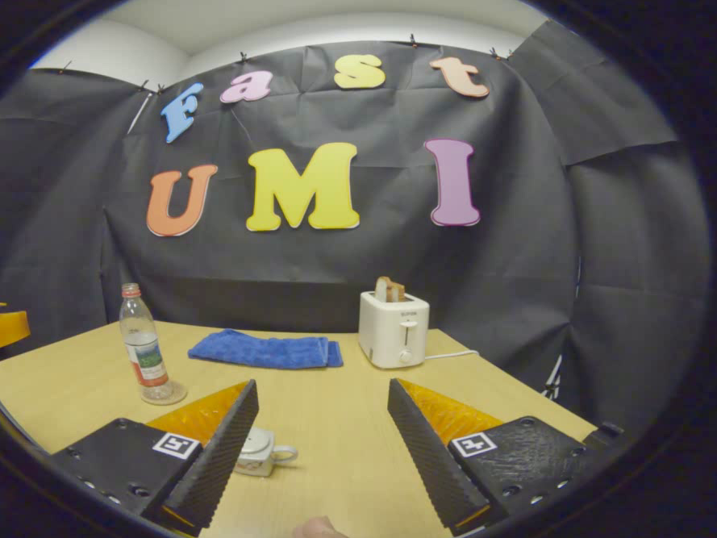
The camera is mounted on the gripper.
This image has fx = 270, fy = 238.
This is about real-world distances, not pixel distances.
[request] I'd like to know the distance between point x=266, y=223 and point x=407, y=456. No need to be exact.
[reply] 77 centimetres
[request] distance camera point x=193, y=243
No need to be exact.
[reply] 76 centimetres
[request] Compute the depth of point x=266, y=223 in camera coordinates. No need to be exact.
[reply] 78 centimetres
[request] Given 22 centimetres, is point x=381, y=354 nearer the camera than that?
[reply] no
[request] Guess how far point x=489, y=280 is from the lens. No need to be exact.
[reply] 75 centimetres
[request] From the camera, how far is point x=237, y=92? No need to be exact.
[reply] 74 centimetres
